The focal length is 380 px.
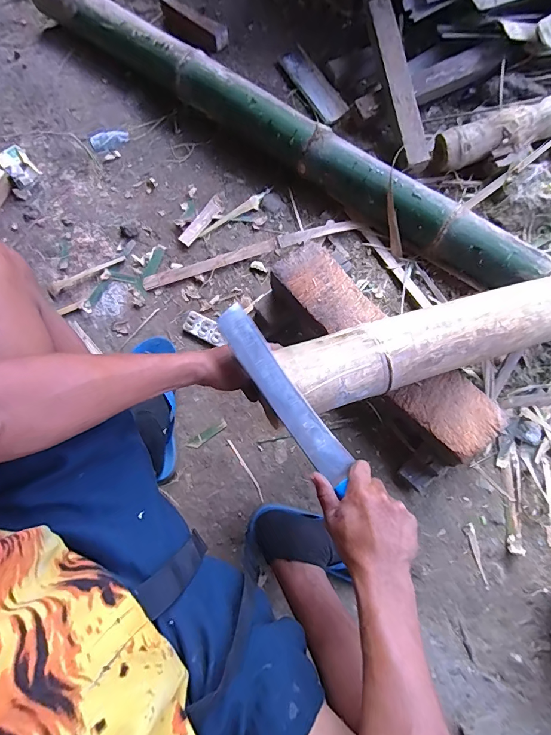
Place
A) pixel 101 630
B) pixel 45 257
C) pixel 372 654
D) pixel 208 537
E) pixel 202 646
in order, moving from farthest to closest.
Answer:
pixel 45 257 > pixel 208 537 > pixel 202 646 > pixel 372 654 > pixel 101 630

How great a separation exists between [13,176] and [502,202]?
105.6cm

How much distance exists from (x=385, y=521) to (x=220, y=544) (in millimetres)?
371

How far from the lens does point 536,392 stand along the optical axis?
0.708 m

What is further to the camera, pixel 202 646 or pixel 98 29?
pixel 98 29

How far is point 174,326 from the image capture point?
782mm

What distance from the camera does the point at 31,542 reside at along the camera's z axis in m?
0.299

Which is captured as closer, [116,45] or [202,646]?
[202,646]

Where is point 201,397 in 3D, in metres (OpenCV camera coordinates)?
(-0.145, 0.059, 0.744)

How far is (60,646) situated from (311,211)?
0.842m

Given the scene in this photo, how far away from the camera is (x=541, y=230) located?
80.9 centimetres

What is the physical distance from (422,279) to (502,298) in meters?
0.243

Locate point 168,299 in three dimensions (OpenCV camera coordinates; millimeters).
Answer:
(-225, -144, 804)

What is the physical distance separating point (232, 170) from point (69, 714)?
36.50 inches

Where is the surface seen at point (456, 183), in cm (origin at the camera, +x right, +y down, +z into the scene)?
(40.7, -41.2, 85.5)

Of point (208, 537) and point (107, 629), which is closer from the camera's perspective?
point (107, 629)

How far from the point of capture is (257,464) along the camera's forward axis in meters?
0.699

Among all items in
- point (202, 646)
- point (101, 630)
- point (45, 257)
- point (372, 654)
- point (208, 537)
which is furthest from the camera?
point (45, 257)

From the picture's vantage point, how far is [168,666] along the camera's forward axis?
31.3 centimetres

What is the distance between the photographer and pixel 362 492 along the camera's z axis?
411 mm

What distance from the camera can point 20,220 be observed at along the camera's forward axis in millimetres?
838

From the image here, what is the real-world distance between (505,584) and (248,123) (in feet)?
3.316

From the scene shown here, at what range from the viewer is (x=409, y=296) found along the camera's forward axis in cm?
76.6
